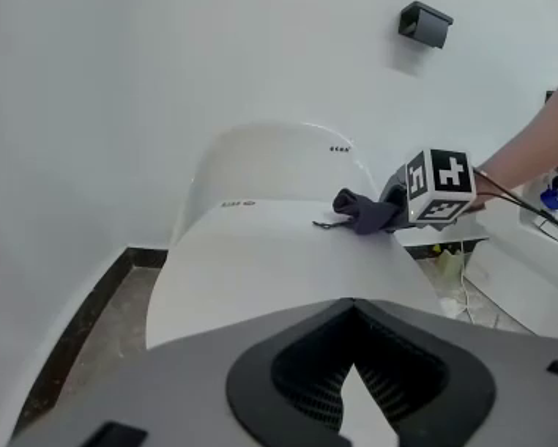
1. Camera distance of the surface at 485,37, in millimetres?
462
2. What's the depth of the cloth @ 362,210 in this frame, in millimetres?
323
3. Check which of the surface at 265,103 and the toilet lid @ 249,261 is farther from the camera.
surface at 265,103
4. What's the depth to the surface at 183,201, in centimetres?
42.5
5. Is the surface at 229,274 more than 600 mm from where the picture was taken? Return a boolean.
False
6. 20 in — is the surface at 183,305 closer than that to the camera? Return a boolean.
True
